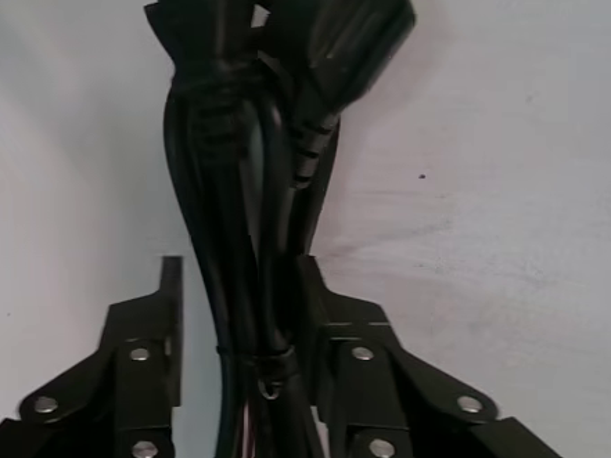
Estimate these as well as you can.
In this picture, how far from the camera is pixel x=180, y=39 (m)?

0.137 m

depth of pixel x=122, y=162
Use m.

0.181 m

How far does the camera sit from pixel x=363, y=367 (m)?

0.115 m

